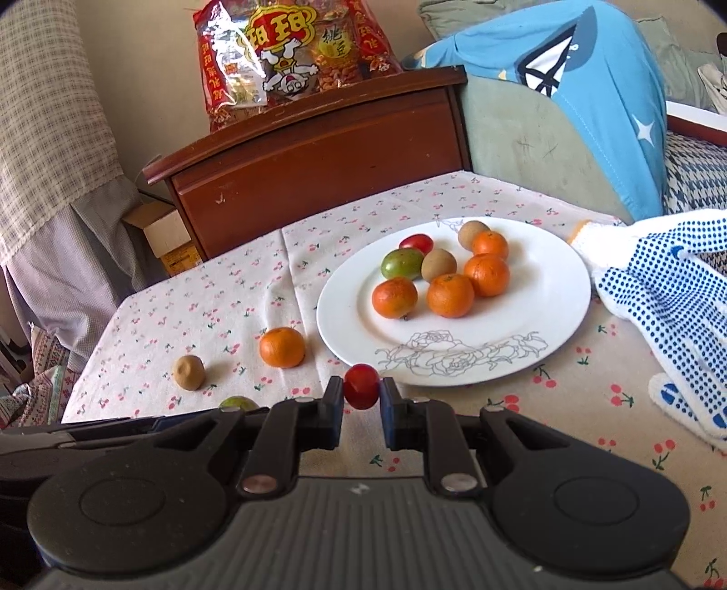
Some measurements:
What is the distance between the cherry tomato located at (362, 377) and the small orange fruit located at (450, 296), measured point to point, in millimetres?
95 millimetres
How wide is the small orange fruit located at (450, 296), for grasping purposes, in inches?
1.2 inches
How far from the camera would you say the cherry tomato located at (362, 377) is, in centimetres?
13.6 centimetres
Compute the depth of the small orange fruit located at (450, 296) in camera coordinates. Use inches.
8.1 inches
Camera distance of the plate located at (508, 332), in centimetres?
18.8 centimetres
